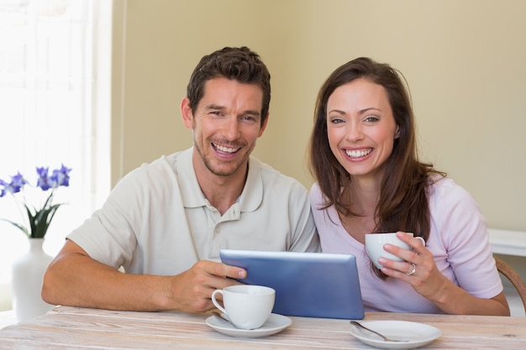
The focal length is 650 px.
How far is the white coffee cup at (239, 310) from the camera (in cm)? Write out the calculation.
Edge pixels: (211, 298), (275, 298)
True size across the line of sight ≈ 11.5 cm
Size in the image = 275 − 211 = 64 px
Distance from the camera = focal length × true size / size in the image = 650 × 11.5 / 64 = 116.8 cm
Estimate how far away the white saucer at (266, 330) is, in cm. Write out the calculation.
Edge pixels: (205, 323), (292, 322)
True size across the line of sight ≈ 16.0 cm
Size in the image = √((292 − 205)² + (323 − 322)²) = 87 px
Distance from the camera = focal length × true size / size in the image = 650 × 16.0 / 87 = 119.5 cm
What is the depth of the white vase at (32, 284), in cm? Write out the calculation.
Edge pixels: (32, 238), (31, 318)
True size across the line of sight ≈ 29.2 cm
Size in the image = √((32 − 31)² + (318 − 238)²) = 80 px
Distance from the camera = focal length × true size / size in the image = 650 × 29.2 / 80 = 237.2 cm
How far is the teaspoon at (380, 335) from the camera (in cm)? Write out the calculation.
Edge pixels: (350, 321), (405, 341)
True size across the line of sight ≈ 10.5 cm
Size in the image = √((405 − 350)² + (341 − 321)²) = 59 px
Distance from the camera = focal length × true size / size in the image = 650 × 10.5 / 59 = 115.7 cm
